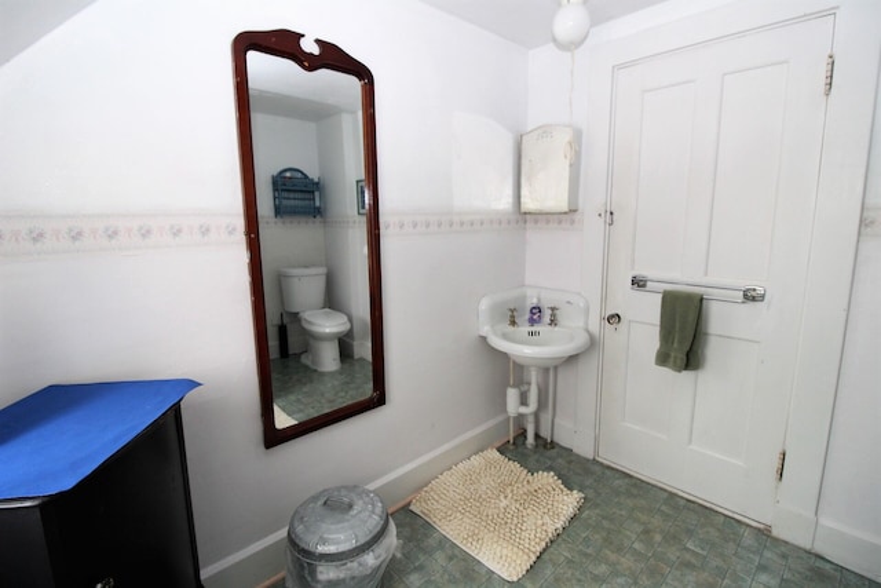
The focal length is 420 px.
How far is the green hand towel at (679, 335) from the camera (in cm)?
186.6
